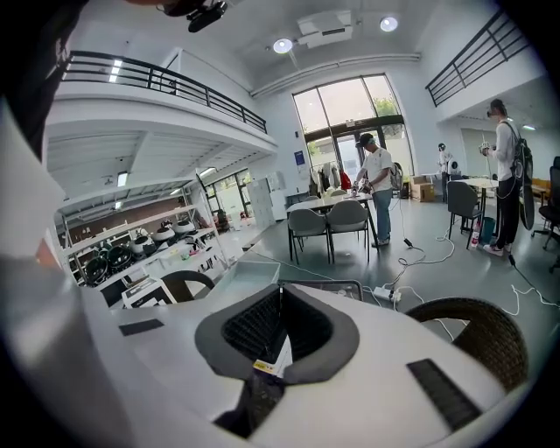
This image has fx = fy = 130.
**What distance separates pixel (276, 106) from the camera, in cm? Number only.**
408.9

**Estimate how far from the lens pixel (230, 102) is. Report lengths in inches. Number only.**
114.4

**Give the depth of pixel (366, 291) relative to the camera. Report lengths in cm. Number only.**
102.6

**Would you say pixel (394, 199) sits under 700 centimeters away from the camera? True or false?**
true

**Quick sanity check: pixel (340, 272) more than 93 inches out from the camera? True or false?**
false

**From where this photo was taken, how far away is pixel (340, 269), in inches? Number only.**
57.5

